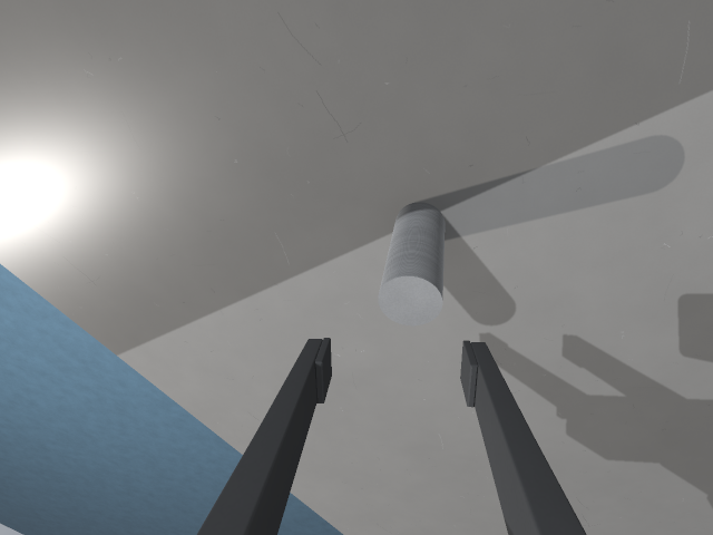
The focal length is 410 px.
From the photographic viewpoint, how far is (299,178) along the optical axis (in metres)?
0.230

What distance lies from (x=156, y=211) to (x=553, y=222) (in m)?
0.235

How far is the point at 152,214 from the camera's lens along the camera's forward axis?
265 millimetres

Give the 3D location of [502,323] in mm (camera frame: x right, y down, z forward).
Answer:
(98, 37, 262)

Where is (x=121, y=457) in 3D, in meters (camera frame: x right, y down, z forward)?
(-1.305, 1.068, 2.417)

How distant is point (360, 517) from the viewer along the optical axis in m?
0.467

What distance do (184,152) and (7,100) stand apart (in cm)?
9.7

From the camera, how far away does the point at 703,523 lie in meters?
0.356

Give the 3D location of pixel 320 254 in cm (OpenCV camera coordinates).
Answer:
(-2.2, -0.8, 25.8)

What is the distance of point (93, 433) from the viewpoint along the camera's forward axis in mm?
2299

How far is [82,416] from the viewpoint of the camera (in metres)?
2.208

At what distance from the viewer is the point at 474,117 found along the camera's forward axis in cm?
19.2

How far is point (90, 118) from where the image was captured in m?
0.234

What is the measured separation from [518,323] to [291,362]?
17.5 cm

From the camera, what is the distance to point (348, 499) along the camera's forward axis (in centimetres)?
44.6

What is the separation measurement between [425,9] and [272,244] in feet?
0.505
